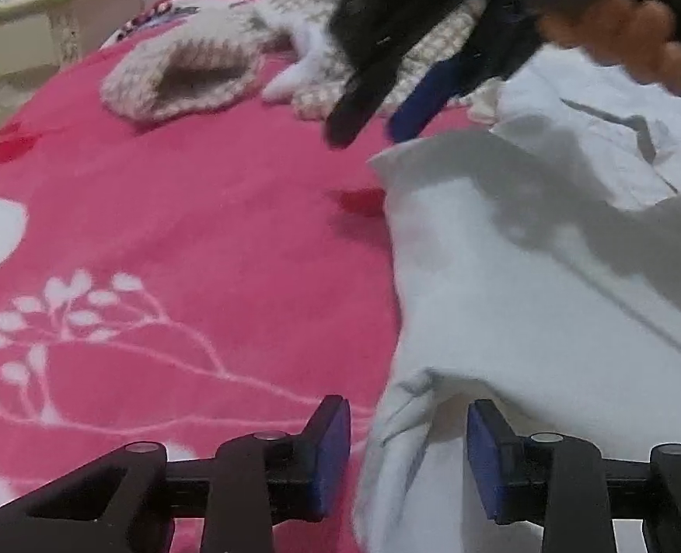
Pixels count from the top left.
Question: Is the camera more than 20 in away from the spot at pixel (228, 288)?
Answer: no

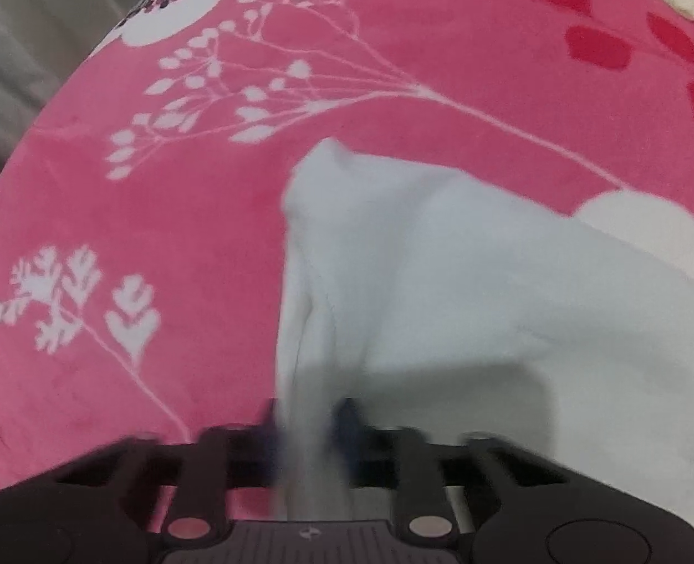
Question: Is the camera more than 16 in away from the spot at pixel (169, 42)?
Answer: no

